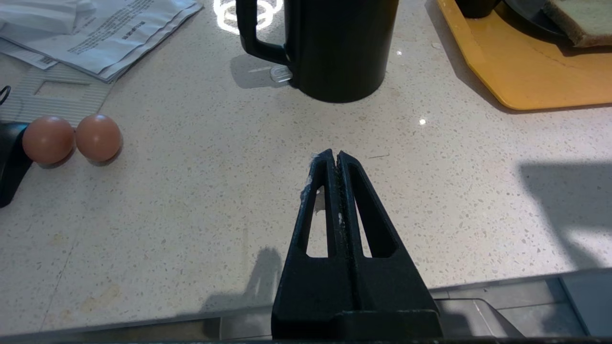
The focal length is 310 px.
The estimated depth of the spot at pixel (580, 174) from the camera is 35.0 centimeters.
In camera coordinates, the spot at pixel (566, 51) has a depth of 44.9 centimeters.
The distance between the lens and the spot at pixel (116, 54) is 44.0 centimeters.
